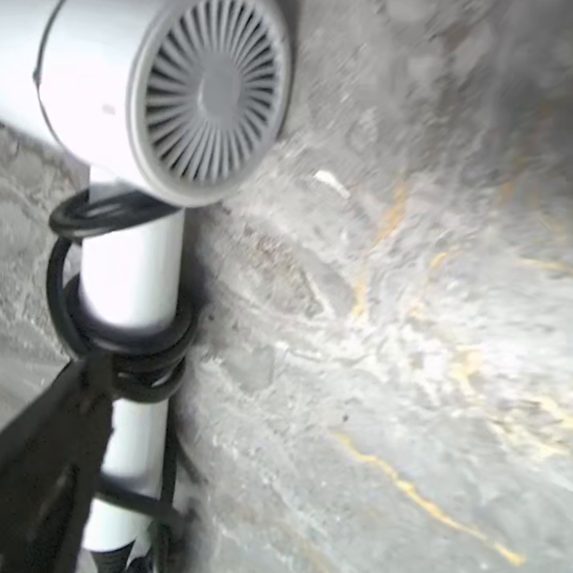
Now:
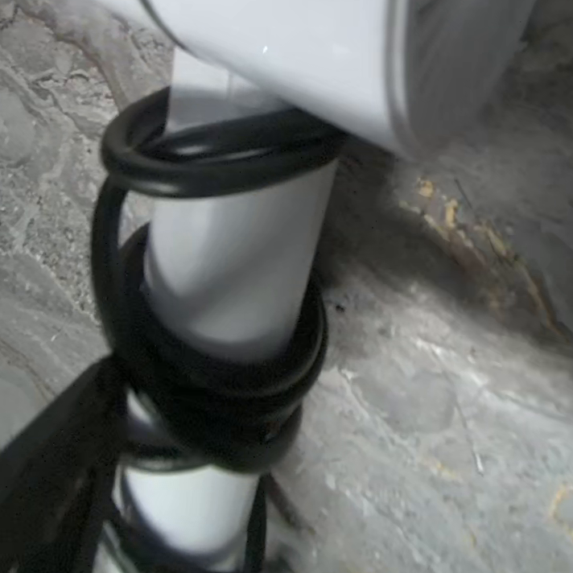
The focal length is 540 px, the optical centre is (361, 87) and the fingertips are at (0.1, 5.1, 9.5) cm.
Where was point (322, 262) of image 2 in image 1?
[196, 284]
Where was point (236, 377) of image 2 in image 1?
[136, 343]
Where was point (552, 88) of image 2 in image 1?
[298, 165]
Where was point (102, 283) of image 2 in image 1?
[54, 305]
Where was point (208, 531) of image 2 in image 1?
[135, 463]
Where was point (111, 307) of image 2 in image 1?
[61, 319]
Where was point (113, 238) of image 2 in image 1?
[60, 276]
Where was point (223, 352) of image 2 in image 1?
[129, 332]
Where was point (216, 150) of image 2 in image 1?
[105, 212]
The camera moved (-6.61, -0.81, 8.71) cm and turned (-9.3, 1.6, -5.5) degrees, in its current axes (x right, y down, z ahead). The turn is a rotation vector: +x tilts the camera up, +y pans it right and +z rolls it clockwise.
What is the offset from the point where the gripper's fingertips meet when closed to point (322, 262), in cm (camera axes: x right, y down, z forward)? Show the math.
Same point in image 1: (196, 284)
Lens distortion: small
Without the rotation = (196, 284) rotated by (9.3, -1.6, 5.5) degrees = (173, 174)
Parallax in x = 173 − 322 = -149 px
Pixels from centre = 173 − 361 = -188 px
Depth = (focal length × move right − pixels from centre × move ahead) / parallax = (540 × (-6.61) − (-188) × 8.71) / (-149) = (-3569.4 − (-1637.48)) / (-149) = -1931.92 / (-149) = 13.0 cm
Right of the camera ≈ -0.9 cm
Down from the camera ≈ 3.9 cm
Offset = (right, down, depth) − fingertips = (-0.9, 3.9, 13.0) − (0.1, 5.1, 9.5) = (-1.0, -1.2, 3.5) cm
Between the fingers? no
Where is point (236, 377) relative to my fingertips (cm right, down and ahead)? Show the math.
Same point in image 1: (136, 343)
Lens distortion: small
Without the rotation = (136, 343) rotated by (9.3, -1.6, 5.5) degrees = (113, 223)
Parallax in y = 223 − 377 = -154 px
Pixels from centre = 223 − 87 = 136 px
Depth = (focal length × move down − pixels from centre × move ahead) / parallax = (540 × (-0.81) − 136 × 8.71) / (-154) = (-437.4 − 1184.56) / (-154) = -1621.96 / (-154) = 10.5 cm
Right of the camera ≈ -2.4 cm
Down from the camera ≈ 5.3 cm
Offset = (right, down, depth) − fingertips = (-2.4, 5.3, 10.5) − (0.1, 5.1, 9.5) = (-2.5, 0.2, 1.0) cm
Between the fingers? maybe
